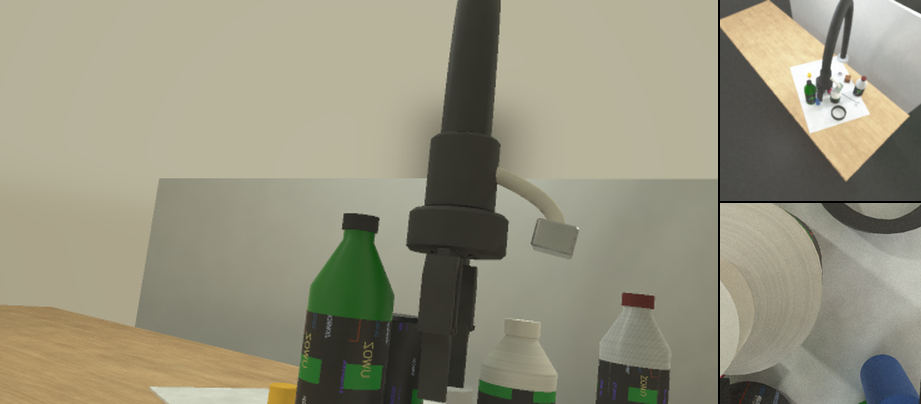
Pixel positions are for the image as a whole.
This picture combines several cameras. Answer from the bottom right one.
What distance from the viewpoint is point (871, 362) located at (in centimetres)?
19.7

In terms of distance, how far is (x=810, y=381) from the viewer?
0.208 metres

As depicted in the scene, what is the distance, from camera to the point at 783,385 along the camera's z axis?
0.684 feet

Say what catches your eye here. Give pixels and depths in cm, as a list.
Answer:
- cylinder [891,399]: 15.5 cm

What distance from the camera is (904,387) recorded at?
0.532 feet

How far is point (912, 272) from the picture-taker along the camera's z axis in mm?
188

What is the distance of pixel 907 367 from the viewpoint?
0.205 meters

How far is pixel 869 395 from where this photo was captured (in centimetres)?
17.2
